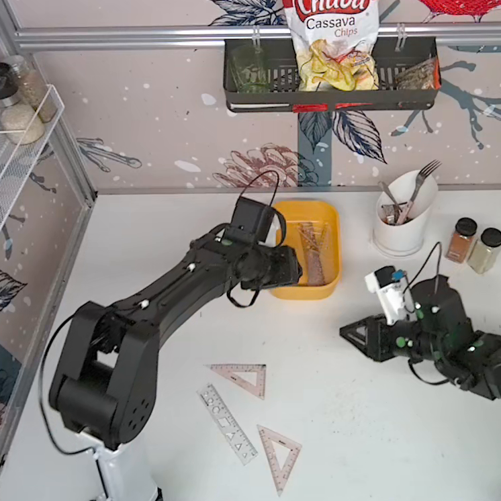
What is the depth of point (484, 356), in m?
0.642
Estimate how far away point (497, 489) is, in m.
0.796
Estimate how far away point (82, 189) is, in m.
1.233
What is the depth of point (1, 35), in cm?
92.2
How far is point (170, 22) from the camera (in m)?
0.937
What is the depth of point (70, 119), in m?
1.119
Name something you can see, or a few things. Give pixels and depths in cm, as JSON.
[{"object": "clear grey stencil ruler", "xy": [314, 442], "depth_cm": 84.6}]
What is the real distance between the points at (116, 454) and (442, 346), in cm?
43.3
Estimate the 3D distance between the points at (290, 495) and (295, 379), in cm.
19.3
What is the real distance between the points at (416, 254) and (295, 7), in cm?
57.5
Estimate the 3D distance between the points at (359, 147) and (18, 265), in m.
0.803
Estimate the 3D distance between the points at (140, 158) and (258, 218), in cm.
59.1
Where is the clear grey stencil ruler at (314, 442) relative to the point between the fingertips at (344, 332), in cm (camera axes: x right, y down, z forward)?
-5.2, 19.0, -0.6
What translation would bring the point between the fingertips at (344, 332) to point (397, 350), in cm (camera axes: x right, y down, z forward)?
7.4, 1.0, -9.3
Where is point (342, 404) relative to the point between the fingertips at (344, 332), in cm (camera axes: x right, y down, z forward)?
0.0, 13.9, 3.3
